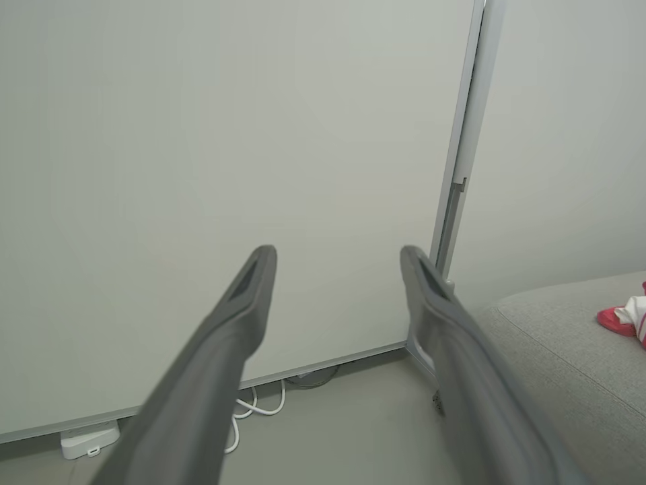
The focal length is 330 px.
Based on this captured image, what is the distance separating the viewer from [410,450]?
25.86 inches

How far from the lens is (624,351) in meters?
0.389

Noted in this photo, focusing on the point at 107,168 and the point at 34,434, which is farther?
the point at 34,434

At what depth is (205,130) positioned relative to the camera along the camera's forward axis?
51.7 cm

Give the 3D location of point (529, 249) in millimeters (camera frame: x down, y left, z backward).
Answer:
(21, -597, -900)

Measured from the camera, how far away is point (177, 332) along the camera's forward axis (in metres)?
0.621

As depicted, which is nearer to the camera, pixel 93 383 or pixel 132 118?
pixel 132 118

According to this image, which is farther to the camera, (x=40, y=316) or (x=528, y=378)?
(x=40, y=316)

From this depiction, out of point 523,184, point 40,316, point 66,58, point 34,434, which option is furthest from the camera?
point 523,184

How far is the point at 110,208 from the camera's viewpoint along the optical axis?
20.14 inches

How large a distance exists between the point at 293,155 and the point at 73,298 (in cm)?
41.9

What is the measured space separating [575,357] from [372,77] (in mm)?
538

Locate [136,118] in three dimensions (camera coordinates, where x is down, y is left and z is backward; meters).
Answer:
(-0.178, 0.265, -0.481)

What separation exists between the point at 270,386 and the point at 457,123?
0.733 metres

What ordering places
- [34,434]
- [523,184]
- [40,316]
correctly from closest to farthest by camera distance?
[40,316], [34,434], [523,184]

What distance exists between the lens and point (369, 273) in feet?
2.392

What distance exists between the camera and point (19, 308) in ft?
1.698

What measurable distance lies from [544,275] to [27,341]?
4.045 feet

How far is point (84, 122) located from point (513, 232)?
93.7cm

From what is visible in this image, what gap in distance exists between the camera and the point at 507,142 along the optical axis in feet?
2.398

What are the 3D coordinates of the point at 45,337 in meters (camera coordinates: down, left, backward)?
(0.150, 0.440, -0.545)

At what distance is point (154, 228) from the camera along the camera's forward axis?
0.544 meters

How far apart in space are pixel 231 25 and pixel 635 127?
112.1 cm
